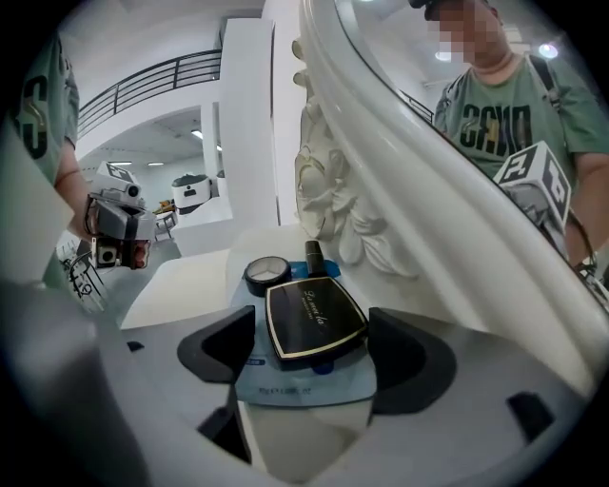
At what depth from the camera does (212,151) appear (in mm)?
2007

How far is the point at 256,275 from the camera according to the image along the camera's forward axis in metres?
0.136

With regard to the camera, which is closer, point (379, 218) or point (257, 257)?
point (379, 218)

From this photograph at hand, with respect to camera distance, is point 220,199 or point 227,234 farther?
point 220,199

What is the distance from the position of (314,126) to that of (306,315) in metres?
0.202

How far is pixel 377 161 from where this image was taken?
0.229 ft

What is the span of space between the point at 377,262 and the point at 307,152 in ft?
0.566

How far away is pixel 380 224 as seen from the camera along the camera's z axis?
93 millimetres

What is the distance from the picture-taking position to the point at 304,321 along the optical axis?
9.9 cm

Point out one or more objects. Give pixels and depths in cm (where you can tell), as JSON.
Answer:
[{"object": "blue-and-white sachet", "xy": [305, 381]}, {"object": "black compact", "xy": [315, 321], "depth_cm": 9.9}, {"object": "black tube", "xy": [315, 254], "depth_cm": 17.1}, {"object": "small round pot", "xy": [266, 274], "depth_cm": 13.7}]

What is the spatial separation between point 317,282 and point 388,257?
0.207ft

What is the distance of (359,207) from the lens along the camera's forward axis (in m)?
0.115

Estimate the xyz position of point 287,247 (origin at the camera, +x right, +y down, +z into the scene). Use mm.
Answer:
(-30, 12, 225)

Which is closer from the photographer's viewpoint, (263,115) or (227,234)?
(263,115)

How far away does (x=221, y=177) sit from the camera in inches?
66.13

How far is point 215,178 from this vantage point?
2120 mm

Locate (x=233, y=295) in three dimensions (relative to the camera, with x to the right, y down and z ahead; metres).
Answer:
(-0.078, 0.059, 0.136)

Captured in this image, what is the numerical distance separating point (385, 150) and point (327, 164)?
8.4 centimetres
